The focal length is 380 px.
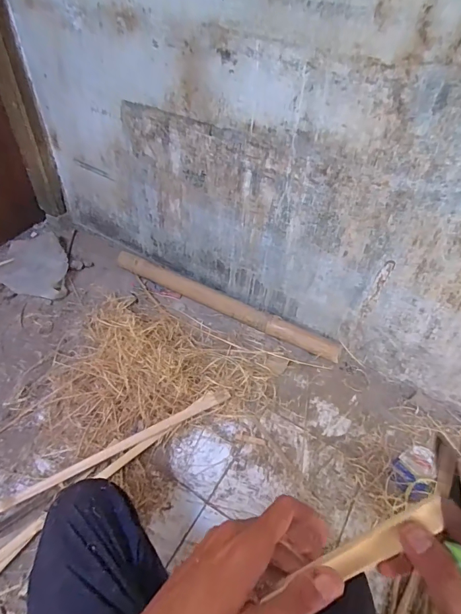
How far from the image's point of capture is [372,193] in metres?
0.877

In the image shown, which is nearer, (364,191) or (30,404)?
(364,191)

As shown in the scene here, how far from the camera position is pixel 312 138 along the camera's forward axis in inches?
34.48

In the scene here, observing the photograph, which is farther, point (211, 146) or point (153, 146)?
point (153, 146)

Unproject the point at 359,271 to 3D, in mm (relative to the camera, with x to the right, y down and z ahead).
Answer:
(348, -97, 1028)

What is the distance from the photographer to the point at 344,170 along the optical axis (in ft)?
2.904

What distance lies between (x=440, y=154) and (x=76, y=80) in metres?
1.042

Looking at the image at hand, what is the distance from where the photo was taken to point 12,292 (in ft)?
4.511

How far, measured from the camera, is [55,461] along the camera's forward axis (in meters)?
0.987

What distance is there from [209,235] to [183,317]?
294 mm

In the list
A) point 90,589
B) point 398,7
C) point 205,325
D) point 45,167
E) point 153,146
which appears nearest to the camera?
point 90,589

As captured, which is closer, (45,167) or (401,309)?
(401,309)

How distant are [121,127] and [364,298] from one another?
2.958ft

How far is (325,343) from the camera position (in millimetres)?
1244

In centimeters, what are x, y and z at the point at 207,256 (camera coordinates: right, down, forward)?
(-8.3, -18.0, 135.6)

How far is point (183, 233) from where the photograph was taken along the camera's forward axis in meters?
1.333

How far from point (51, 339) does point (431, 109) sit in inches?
47.79

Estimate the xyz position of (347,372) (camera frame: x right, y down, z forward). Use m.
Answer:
(0.371, 0.206, 1.207)

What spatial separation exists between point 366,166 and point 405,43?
0.232 m

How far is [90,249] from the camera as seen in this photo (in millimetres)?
1617

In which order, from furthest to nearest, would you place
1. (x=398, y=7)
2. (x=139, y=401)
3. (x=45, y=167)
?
(x=45, y=167), (x=139, y=401), (x=398, y=7)

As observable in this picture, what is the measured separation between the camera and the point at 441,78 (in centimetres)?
68.4

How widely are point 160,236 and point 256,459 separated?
856 mm
